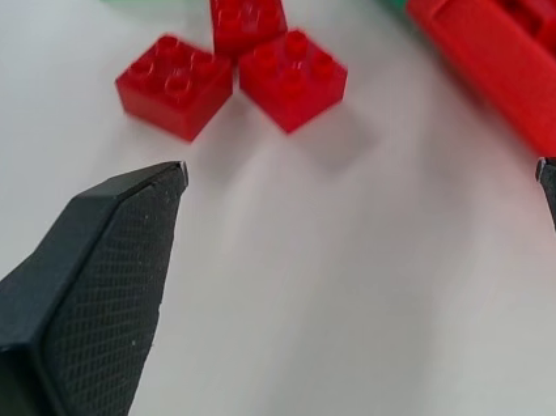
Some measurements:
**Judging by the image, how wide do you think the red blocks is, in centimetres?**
3.6 centimetres

